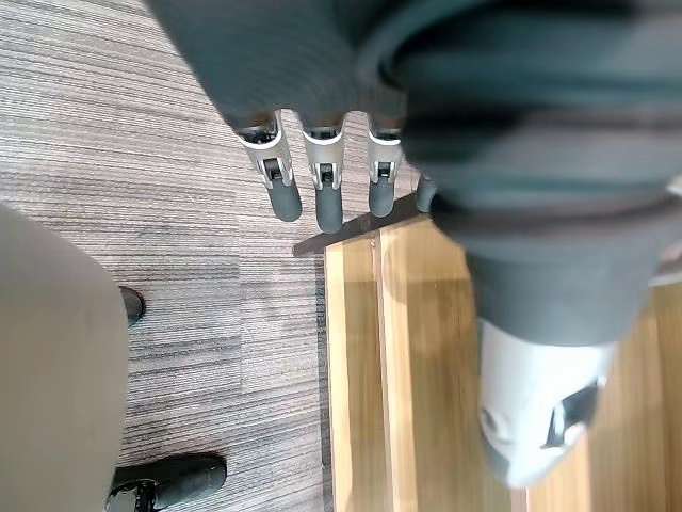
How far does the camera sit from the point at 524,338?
0.058 metres

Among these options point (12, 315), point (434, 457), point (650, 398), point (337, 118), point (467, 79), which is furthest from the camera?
point (434, 457)

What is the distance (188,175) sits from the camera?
521mm

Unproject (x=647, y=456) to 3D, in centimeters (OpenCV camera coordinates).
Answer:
(24.0, 15.4, 25.6)

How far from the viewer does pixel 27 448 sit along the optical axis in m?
0.126

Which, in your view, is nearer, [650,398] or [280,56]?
[280,56]

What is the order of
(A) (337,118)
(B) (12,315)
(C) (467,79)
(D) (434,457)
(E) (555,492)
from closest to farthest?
(C) (467,79) → (A) (337,118) → (B) (12,315) → (E) (555,492) → (D) (434,457)

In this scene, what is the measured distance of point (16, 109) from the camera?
17.18 inches

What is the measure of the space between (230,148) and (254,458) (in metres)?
0.526

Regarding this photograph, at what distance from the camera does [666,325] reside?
0.270 meters

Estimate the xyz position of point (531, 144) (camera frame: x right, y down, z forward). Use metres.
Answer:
(0.024, -0.016, 0.043)

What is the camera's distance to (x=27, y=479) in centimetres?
12.5

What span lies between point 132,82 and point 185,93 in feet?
0.242

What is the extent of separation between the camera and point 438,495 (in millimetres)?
338

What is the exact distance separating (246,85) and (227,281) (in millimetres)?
506

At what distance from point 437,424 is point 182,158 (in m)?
0.528

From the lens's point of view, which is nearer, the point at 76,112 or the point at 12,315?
the point at 12,315

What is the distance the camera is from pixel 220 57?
0.060m

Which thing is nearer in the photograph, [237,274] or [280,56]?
[280,56]

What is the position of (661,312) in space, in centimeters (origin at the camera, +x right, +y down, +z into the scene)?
(26.0, 4.0, 26.8)

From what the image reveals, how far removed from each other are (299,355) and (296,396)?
72 mm

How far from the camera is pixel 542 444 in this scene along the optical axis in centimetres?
6.6

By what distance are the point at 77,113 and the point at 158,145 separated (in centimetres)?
10.8
